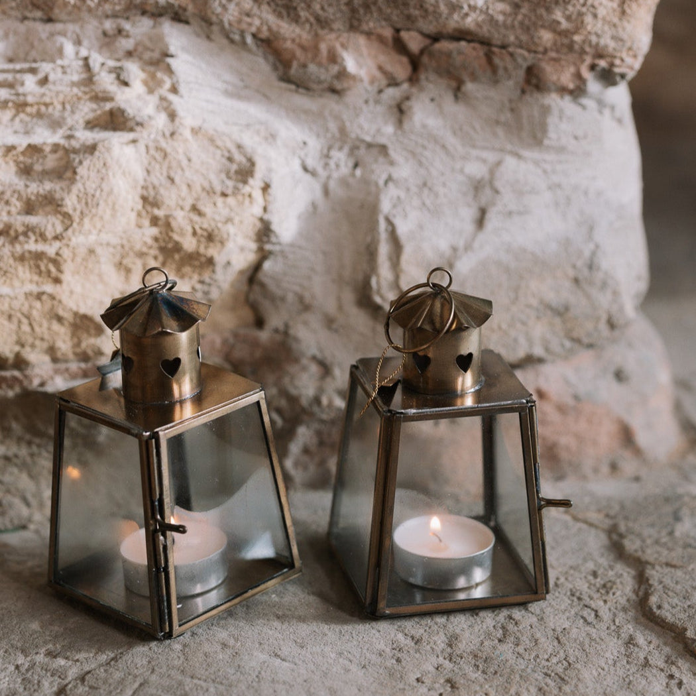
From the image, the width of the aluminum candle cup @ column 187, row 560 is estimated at 3.7 cm.
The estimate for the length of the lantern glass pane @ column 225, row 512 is 7.1 cm.
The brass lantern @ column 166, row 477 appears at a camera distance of 46.3 cm.
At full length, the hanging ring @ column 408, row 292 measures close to 3.4 cm.
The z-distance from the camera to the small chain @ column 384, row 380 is 49.3 cm.
